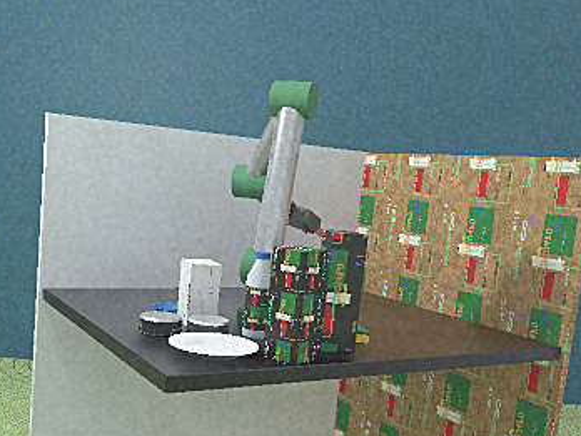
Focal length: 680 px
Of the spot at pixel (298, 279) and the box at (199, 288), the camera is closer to the spot at pixel (298, 279).
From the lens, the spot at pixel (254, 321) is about 1.36 metres away.
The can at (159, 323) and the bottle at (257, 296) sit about 0.21 metres from each other.
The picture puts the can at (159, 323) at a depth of 1.28 metres.
